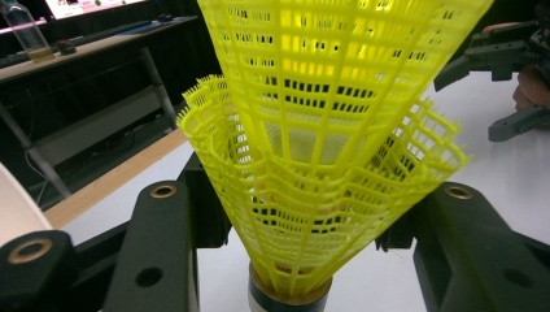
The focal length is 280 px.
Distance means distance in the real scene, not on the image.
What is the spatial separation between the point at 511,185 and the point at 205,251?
0.305 meters

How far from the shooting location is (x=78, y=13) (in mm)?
1381

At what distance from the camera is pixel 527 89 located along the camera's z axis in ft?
0.873

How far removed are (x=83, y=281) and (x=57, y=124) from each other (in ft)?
5.856

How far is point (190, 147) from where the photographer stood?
1.465 feet

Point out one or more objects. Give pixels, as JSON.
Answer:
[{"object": "shuttlecock", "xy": [324, 161]}]

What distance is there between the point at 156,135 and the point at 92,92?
0.566 m

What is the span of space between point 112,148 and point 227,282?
6.963 ft

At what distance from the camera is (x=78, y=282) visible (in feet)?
0.198

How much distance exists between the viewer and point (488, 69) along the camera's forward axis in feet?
1.009

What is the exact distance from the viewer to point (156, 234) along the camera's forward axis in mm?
62

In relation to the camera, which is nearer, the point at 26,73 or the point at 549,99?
the point at 549,99

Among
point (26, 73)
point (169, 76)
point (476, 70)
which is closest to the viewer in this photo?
point (476, 70)

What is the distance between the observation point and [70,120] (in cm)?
150.8

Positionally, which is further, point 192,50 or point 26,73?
point 192,50

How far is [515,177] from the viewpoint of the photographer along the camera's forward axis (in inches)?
11.00

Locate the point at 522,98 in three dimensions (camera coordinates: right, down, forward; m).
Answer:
(0.245, -0.058, 0.277)

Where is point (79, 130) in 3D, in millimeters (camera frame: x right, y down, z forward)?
(-1065, -140, 1524)
